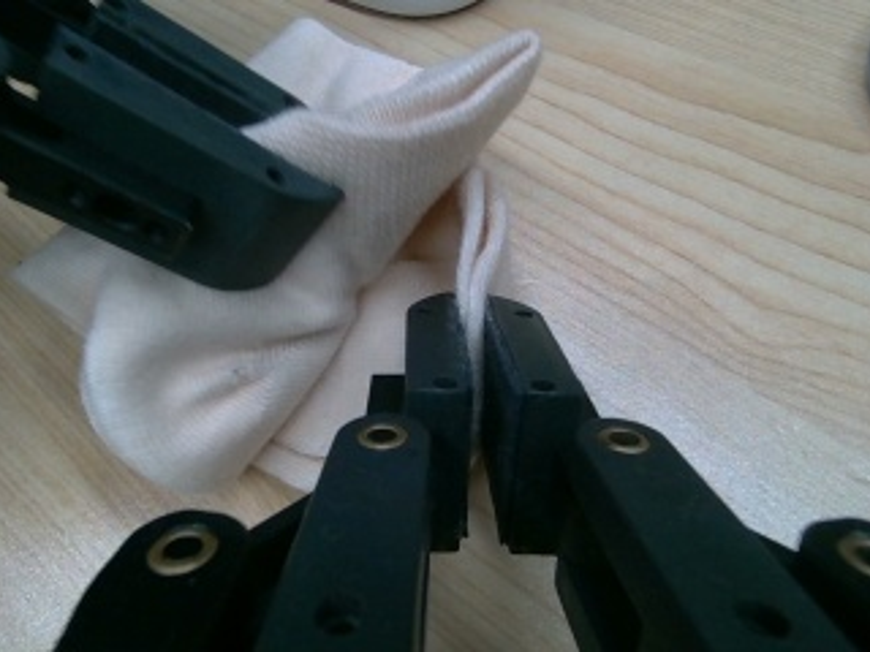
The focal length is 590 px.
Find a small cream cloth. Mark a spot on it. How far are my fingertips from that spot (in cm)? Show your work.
Where the fingertips would meet: pixel (467, 360), depth ≈ 11.2 cm
Small cream cloth: pixel (227, 373), depth ≈ 9.0 cm
Ahead = object depth − fingertip depth = 9.0 − 11.2 = -2.2 cm
Right of the fingertips ≈ -3.8 cm
Down from the fingertips ≈ 0.1 cm
Distance = √(ahead² + right² + down²) = √((-2.2)² + (-3.8)² + 0.1²) = 4.4 cm
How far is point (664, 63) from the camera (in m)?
0.159
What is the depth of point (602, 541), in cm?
5.7
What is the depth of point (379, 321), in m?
0.106
